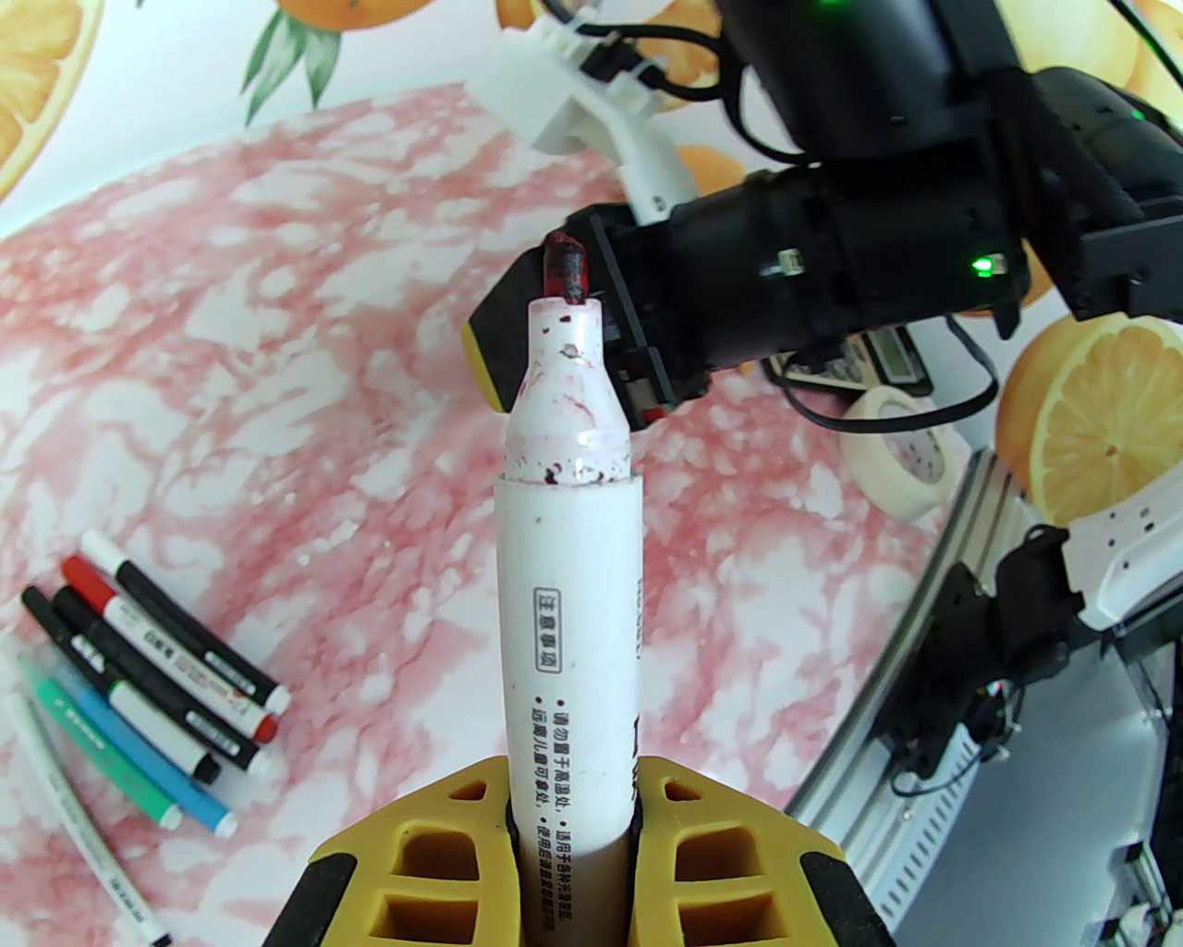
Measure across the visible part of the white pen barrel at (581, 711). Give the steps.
True size ~ 1.5 cm
Endpoints: (505, 713), (638, 711)
Size in pixels = sqrt((638 - 505)**2 + (713 - 711)**2) = 133 px
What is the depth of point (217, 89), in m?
0.418
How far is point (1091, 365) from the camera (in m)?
0.455
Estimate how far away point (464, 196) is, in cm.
49.2
